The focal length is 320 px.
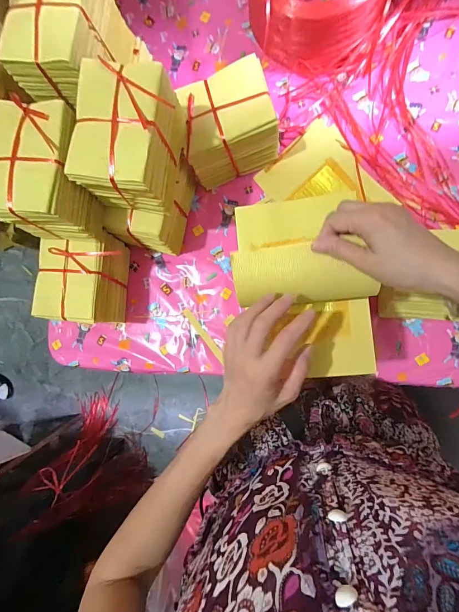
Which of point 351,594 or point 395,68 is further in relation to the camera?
point 395,68

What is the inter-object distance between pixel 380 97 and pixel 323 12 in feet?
0.588

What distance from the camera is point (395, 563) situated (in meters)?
0.185

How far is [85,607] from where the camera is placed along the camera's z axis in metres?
0.301

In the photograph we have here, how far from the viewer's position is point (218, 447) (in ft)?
1.133

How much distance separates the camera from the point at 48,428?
1491 mm

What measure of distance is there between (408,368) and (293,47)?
66.0 cm

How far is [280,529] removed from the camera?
0.218m

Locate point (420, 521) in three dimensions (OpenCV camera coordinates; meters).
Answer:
(0.124, 0.139, 0.200)

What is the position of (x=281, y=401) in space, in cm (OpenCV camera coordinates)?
(5.6, 10.2, 33.5)

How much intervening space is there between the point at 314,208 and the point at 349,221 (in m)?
0.116

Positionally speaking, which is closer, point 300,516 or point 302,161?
point 300,516

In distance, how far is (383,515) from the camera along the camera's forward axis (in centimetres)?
21.1

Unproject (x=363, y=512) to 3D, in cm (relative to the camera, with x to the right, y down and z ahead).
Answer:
(9.5, 14.6, 21.9)

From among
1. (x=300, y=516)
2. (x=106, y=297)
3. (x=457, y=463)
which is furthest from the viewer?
(x=457, y=463)

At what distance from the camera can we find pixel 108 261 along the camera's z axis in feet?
1.913

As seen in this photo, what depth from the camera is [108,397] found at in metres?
1.460

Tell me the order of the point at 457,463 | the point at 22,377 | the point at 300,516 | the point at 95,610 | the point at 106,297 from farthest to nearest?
the point at 22,377 > the point at 457,463 > the point at 106,297 > the point at 95,610 > the point at 300,516

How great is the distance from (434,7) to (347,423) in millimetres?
795

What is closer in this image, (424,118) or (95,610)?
(95,610)

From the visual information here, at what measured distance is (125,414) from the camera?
1.426 metres

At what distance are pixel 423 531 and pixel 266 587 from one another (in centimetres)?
10.4

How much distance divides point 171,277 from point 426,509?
1.835 ft
